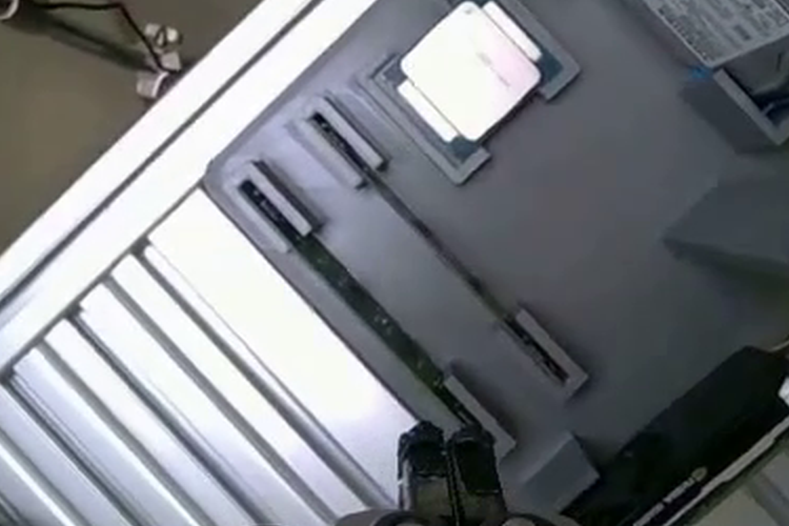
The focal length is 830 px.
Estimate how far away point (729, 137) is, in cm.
30.9
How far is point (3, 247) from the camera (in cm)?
120.5
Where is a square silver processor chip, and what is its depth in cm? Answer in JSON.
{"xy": [472, 68], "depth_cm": 30.8}
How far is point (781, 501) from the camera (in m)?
0.331
